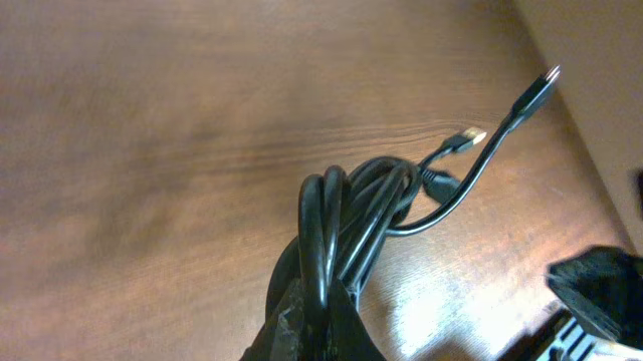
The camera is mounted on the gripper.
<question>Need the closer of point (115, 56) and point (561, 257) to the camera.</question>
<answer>point (115, 56)</answer>
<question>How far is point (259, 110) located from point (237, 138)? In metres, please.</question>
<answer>0.044</answer>
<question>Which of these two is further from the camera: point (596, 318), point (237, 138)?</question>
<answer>point (237, 138)</answer>
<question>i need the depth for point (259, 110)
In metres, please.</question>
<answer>0.354</answer>
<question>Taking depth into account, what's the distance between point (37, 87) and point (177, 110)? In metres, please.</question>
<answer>0.104</answer>
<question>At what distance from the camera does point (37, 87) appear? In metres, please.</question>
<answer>0.261</answer>
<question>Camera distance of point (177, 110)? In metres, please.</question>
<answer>0.310</answer>
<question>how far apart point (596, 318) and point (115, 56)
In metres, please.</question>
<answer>0.441</answer>
